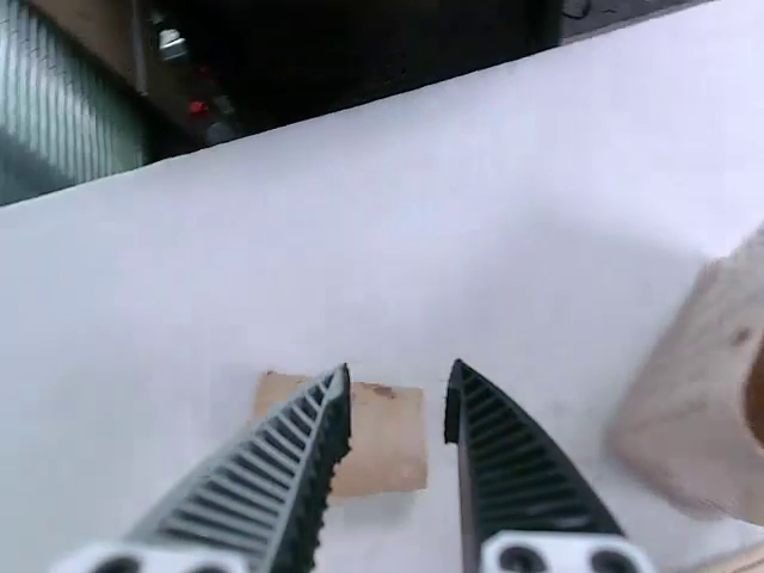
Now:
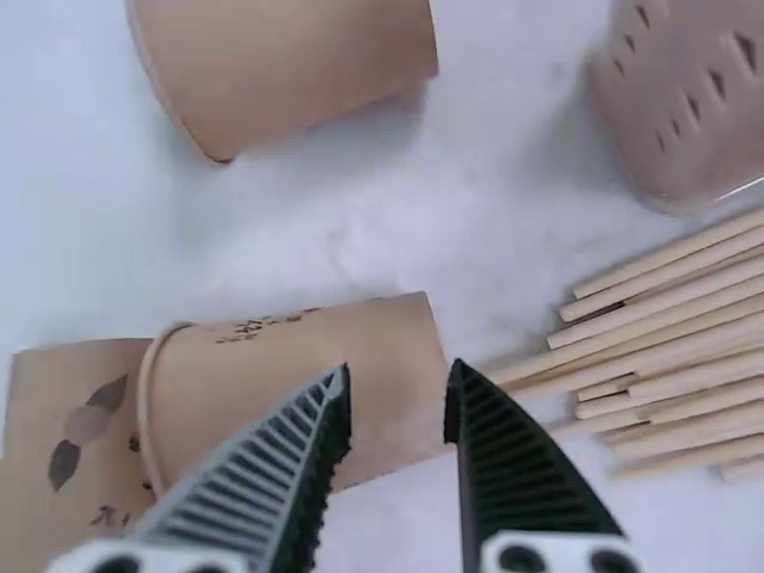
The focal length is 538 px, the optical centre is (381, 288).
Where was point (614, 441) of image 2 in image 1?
out of view
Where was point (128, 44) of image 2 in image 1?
[212, 406]
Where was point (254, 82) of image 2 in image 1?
hidden
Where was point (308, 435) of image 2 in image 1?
on the gripper
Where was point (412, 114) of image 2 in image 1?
[403, 496]
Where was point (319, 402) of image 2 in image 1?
on the gripper
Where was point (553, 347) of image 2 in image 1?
out of view
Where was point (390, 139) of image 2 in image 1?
[387, 512]
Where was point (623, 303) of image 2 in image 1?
out of view
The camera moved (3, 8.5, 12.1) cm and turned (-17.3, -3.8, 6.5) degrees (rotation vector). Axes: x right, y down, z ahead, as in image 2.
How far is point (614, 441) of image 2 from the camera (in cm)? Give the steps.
In image 1: out of view, so can't triangulate
Estimated depth ≈ 18.2 cm
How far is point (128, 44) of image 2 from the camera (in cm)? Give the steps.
In image 1: (212, 406)
Lens distortion: small
With the camera's turn undone = (212, 406) rotated by (17.3, 3.8, -6.5) degrees = (259, 257)
Shift in y = 257 - 44 = 213 px
Pixels from centre = 257 - 288 = -31 px
Depth = (focal length × move down - pixels from centre × move ahead) / shift = (538 × 8.5 - (-31) × 12.1) / 213 = (4573 - (-375.1)) / 213 = 4948.1 / 213 = 23.2 cm
